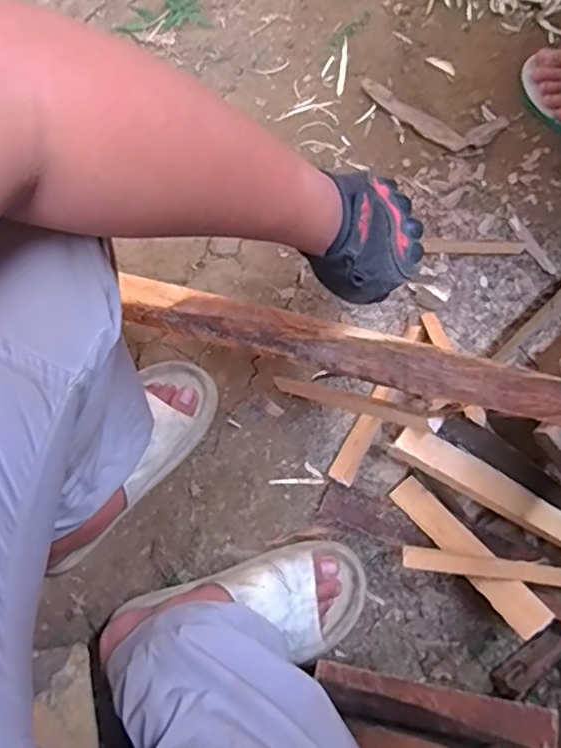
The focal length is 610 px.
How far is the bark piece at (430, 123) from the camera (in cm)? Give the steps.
Edges: (360, 85), (508, 126)
True span ≈ 21.6 cm
Apparent span = √((508 - 360)² + (126 - 85)²) = 154 px
Distance from the camera = focal length · true span / apparent span = 610 · 21.6 / 154 = 85.6 cm
